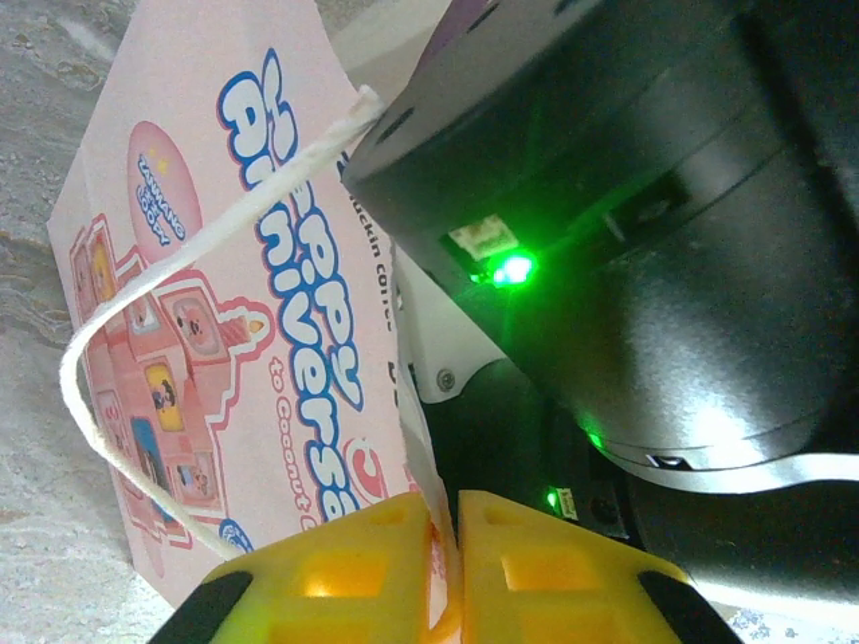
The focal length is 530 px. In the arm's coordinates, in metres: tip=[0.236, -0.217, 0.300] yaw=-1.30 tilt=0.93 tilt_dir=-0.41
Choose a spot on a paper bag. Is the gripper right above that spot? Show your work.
Paper bag: pixel (282, 416)
Where the gripper would land: (288, 494)
Offset right in the image ≈ -0.006 m
Offset up in the image ≈ 0.020 m
Image right, in the arm's axes = (cos(yaw), sin(yaw)) = (cos(-1.30), sin(-1.30)) = (0.267, -0.964)
Image up, in the arm's axes = (-sin(yaw), cos(yaw)) = (0.964, 0.267)
Move = offset right × image right + offset up × image up = -0.006 × (0.267, -0.964) + 0.020 × (0.964, 0.267) = (0.018, 0.011) m
Goal = tip + move = (0.236, -0.217) + (0.018, 0.011) = (0.254, -0.206) m
Length of the move = √(0.018² + 0.011²) = 0.021 m
Lined up (within 0.02 m)? 0.021 ≥ 0.02, so no
